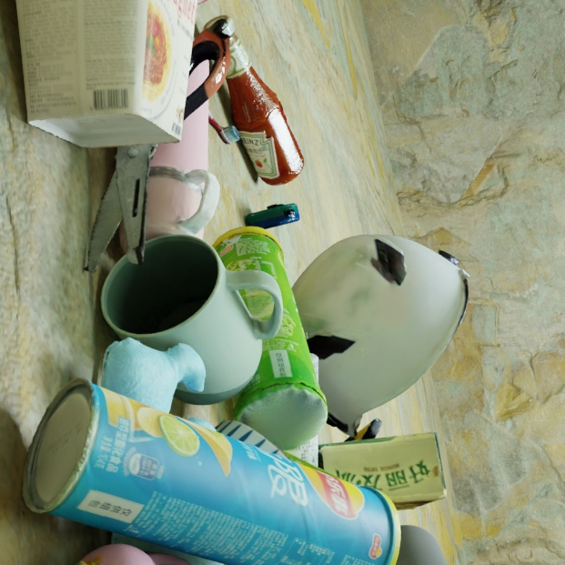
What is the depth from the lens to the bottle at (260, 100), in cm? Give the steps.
Edge pixels: (206, 23), (292, 180)
Real span parallel to the image plane ≈ 20.4 cm
Span in pixels = √((292 - 206)² + (180 - 23)²) = 179 px
Focal length ≈ 830 px
Depth = focal length · real span / span in pixels = 830 · 20.4 / 179 = 94.6 cm
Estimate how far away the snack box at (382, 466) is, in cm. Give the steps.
Edge pixels: (319, 466), (440, 453)
Real span parallel to the image plane ≈ 12.6 cm
Span in pixels = √((440 - 319)² + (466 - 453)²) = 122 px
Depth = focal length · real span / span in pixels = 830 · 12.6 / 122 = 85.7 cm
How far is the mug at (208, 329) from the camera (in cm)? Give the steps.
Edge pixels: (106, 277), (260, 360)
Real span parallel to the image plane ≈ 12.1 cm
Span in pixels = √((260 - 106)² + (360 - 277)²) = 175 px
Depth = focal length · real span / span in pixels = 830 · 12.1 / 175 = 57.4 cm
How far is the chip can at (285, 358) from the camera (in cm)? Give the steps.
Edge pixels: (257, 226), (283, 450)
Real span parallel to the image plane ≈ 18.6 cm
Span in pixels = √((283 - 257)² + (450 - 226)²) = 226 px
Depth = focal length · real span / span in pixels = 830 · 18.6 / 226 = 68.3 cm
